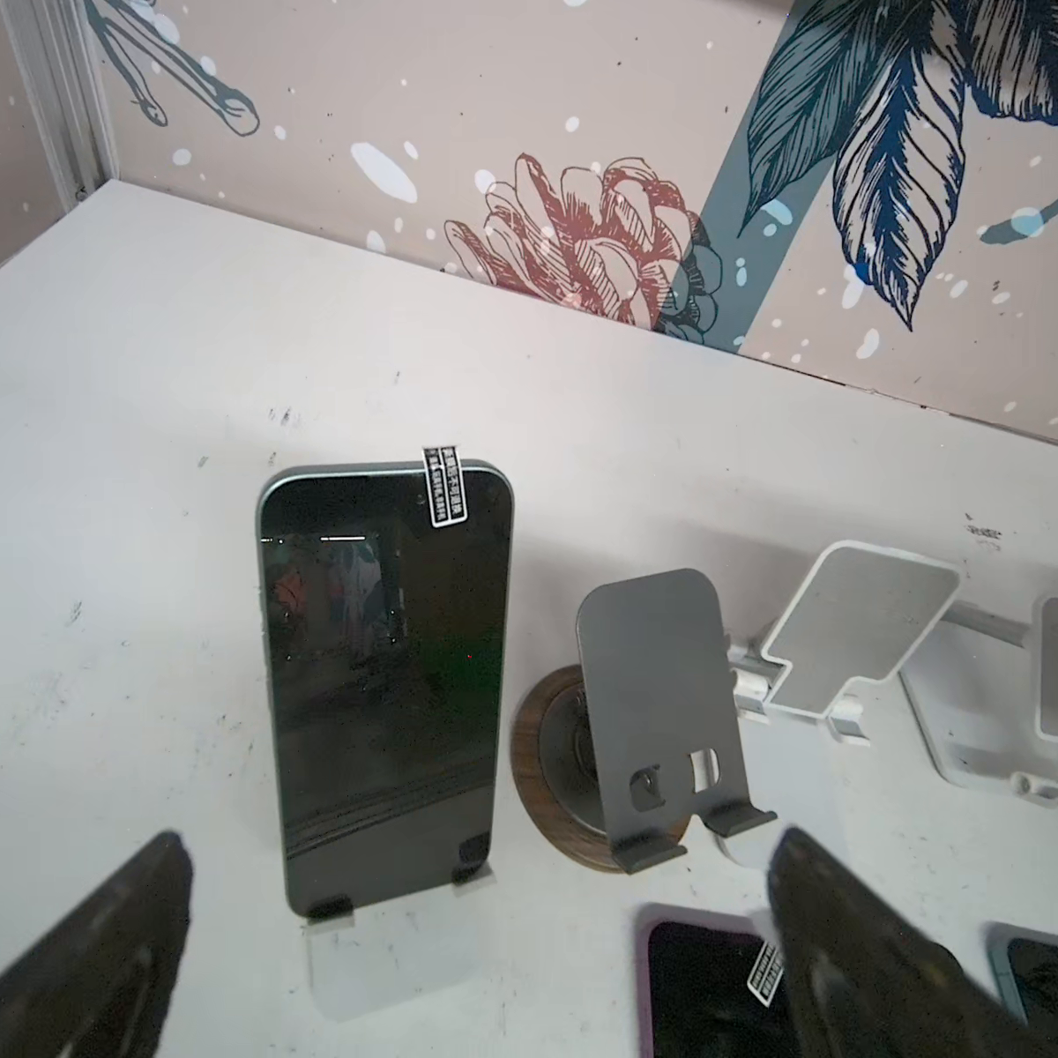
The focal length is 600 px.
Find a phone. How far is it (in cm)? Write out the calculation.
Pixel: (382, 592)
Endpoints: (270, 695), (500, 686)
Size in the image = √((500 - 270)² + (695 - 686)²) = 230 px
Actual size ≈ 7.1 cm
Distance from the camera = focal length · actual size / size in the image = 600 · 7.1 / 230 = 18.5 cm
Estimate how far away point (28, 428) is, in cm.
35.3
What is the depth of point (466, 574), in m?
0.176
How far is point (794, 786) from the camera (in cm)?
30.7
